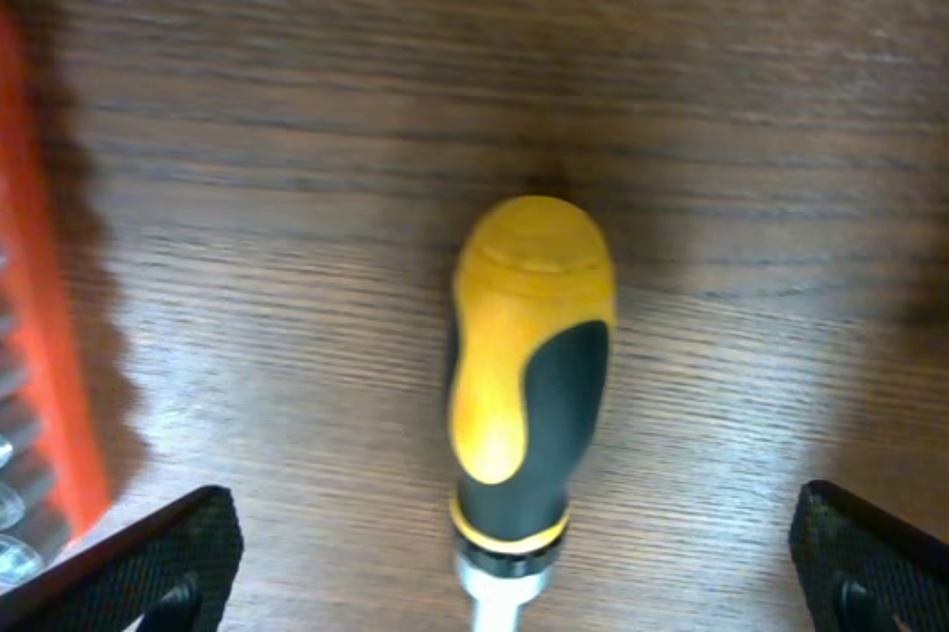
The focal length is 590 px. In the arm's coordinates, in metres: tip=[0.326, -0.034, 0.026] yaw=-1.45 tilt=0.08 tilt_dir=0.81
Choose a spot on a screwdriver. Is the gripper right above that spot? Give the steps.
Screwdriver: pixel (536, 268)
Spot straight below the gripper: (517, 482)
Error right in the picture ≈ 0.003 m
Error up in the picture ≈ 0.039 m
Picture right, in the arm's axes = (cos(yaw), sin(yaw)) = (cos(-1.45), sin(-1.45)) = (0.121, -0.993)
Picture up, in the arm's axes = (-sin(yaw), cos(yaw)) = (0.993, 0.121)
Move = error right · picture right + error up · picture up = 0.003 · (0.121, -0.993) + 0.039 · (0.993, 0.121) = (0.039, 0.002) m
Goal = tip + move = (0.326, -0.034) + (0.039, 0.002) = (0.365, -0.032) m
Length of the move = √(0.039² + 0.002²) = 0.039 m
Lined up (within 0.02 m)? 0.039 ≥ 0.02, so no
